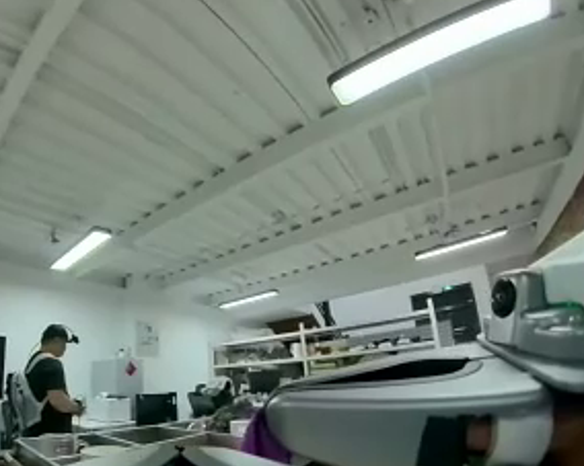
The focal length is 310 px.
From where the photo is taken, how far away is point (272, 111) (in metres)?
2.631

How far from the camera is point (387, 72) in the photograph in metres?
1.849

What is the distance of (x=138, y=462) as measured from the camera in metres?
0.071

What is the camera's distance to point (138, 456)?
0.244ft
